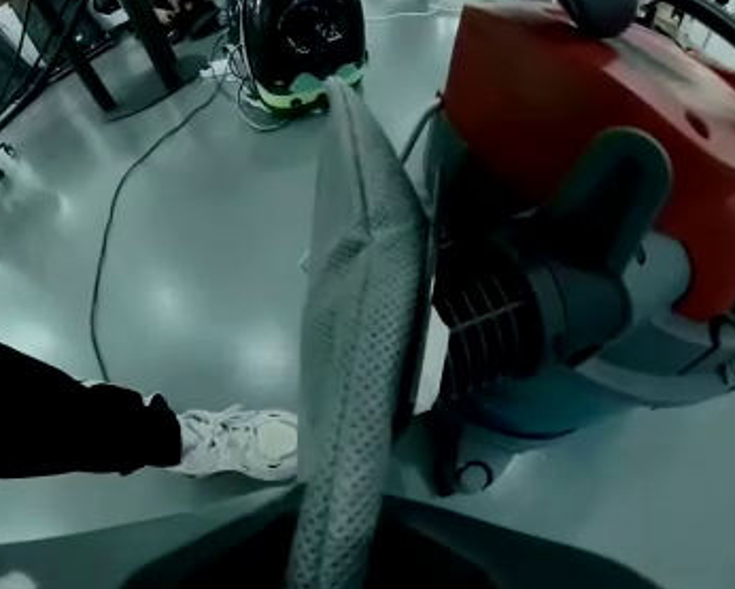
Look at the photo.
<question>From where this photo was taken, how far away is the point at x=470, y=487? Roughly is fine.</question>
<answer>330 mm.</answer>
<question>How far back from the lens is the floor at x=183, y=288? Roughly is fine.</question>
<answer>601 mm.</answer>
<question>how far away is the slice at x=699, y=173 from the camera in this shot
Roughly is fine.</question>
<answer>I don't see a slice.</answer>
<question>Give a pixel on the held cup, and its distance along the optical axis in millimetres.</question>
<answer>No held cup in view, so I can't say.</answer>
